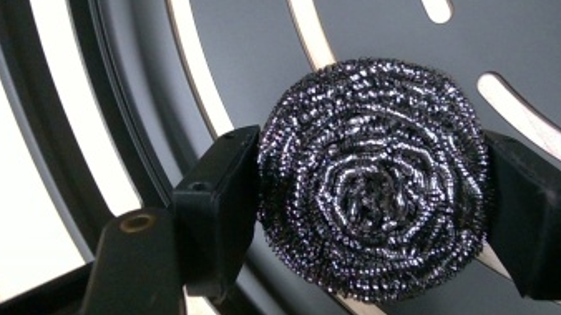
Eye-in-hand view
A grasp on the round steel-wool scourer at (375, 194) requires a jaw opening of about 4.4 cm.
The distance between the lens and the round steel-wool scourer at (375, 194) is 6.7 cm.
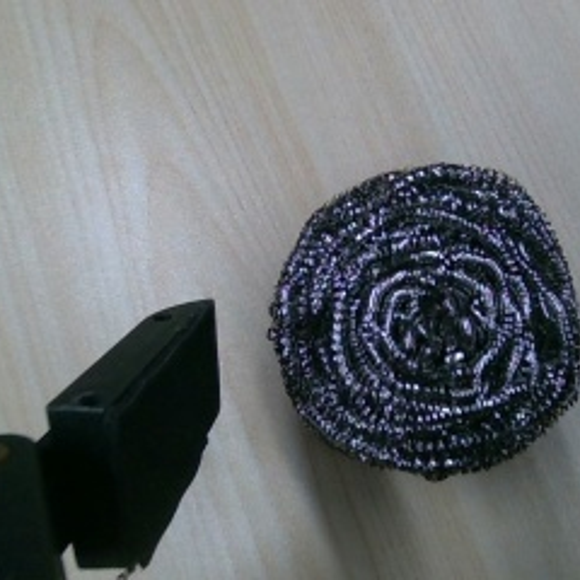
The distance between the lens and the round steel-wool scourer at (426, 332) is 8.9 cm.
